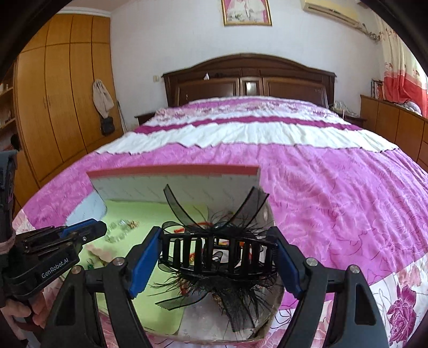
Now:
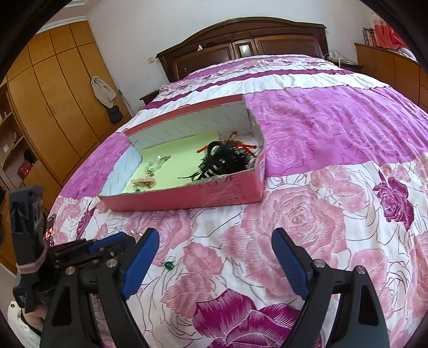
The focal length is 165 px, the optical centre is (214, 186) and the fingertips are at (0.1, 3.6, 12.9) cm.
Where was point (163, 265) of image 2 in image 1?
out of view
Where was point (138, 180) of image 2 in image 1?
[94, 250]
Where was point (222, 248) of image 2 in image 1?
out of view
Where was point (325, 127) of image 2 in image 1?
[350, 221]
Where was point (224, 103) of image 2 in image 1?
[227, 174]
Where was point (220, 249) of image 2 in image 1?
out of view
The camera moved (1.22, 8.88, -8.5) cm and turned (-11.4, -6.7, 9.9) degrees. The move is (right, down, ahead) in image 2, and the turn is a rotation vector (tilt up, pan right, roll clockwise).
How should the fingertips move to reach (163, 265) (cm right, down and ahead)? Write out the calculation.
Same point in image 1: out of view, so can't triangulate
Estimated depth: about 16.8 cm
Right of the camera: about -5.9 cm
Down from the camera: about 9.2 cm
From the fingertips = (right, down, depth) - fingertips = (-5.9, 9.2, 16.8) - (0.1, 3.6, 12.9) = (-6.0, 5.6, 3.9) cm
Would closing now pinch that exact spot? no
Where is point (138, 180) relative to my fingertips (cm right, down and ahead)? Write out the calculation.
Same point in image 1: (94, 250)
Lens distortion: too large to triangulate
Estimated depth: about 29.1 cm
Right of the camera: about -14.5 cm
Down from the camera: about -1.2 cm
From the fingertips = (right, down, depth) - fingertips = (-14.5, -1.2, 29.1) - (0.1, 3.6, 12.9) = (-14.6, -4.8, 16.2) cm
Would closing now pinch that exact spot? no
